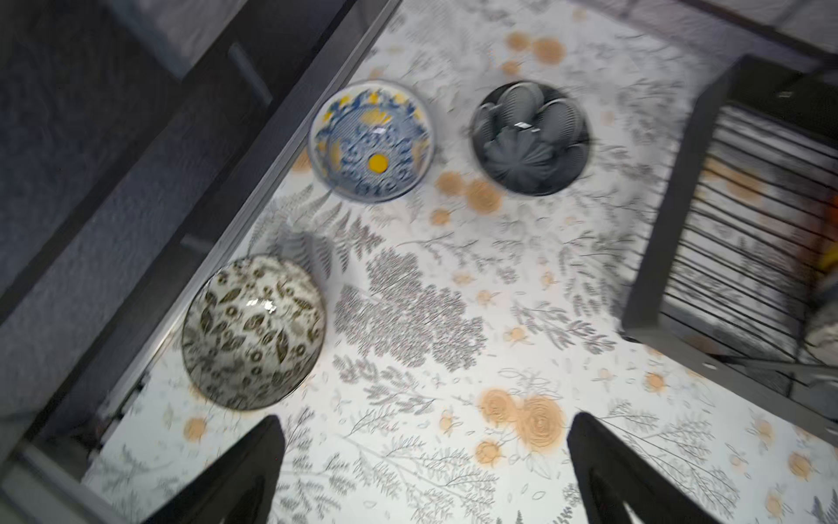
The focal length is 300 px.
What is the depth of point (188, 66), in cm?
24.1
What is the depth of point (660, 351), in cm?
26.5
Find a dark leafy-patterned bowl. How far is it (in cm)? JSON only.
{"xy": [254, 324], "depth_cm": 28.5}
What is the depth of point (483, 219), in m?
0.319
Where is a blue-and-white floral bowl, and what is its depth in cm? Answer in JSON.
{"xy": [371, 137], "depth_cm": 32.7}
